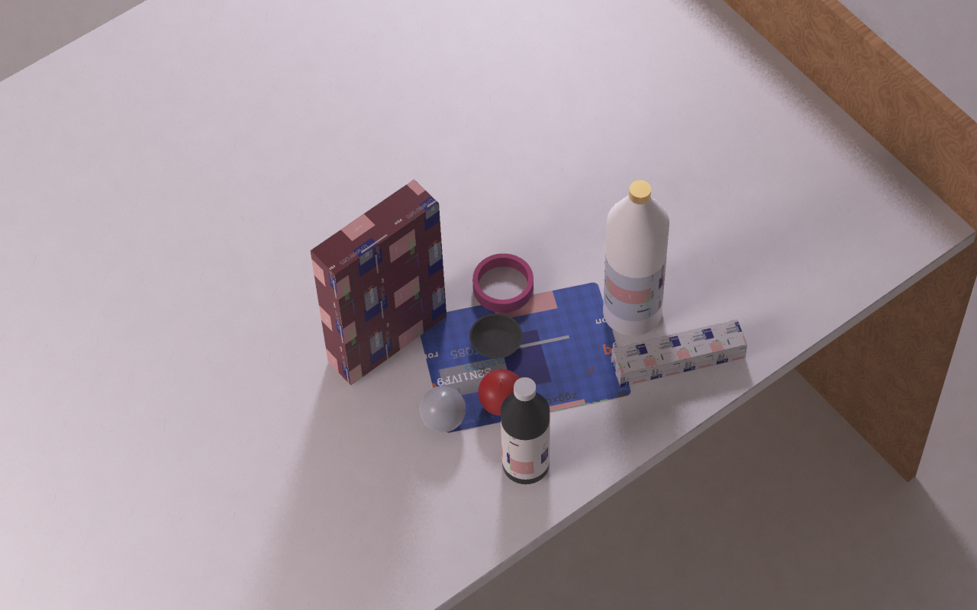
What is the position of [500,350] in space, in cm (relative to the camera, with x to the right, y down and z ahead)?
(1.8, 6.7, 319.2)

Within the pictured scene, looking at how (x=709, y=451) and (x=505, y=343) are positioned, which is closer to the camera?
(x=505, y=343)

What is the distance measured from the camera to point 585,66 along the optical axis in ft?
11.44

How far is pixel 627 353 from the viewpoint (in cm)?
314.4

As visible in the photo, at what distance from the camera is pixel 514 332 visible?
3.20m

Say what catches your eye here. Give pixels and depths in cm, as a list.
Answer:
- ball (442, 409): 307.2 cm
- box (678, 352): 314.3 cm

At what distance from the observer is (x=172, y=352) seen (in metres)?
3.21

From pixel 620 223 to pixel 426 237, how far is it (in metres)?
0.27

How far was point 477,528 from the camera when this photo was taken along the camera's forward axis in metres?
3.04

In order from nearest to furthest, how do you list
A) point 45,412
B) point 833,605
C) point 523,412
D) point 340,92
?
point 523,412 → point 45,412 → point 340,92 → point 833,605

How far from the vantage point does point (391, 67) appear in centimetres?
349.5

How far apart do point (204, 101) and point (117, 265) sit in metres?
0.34

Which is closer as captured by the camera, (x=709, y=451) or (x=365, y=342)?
(x=365, y=342)

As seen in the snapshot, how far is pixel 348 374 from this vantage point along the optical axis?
3143 mm

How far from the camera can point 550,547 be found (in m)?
3.90

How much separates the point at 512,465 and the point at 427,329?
288 millimetres

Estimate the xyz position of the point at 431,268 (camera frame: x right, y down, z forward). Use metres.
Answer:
(-0.082, -0.052, 3.098)

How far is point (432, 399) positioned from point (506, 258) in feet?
0.97
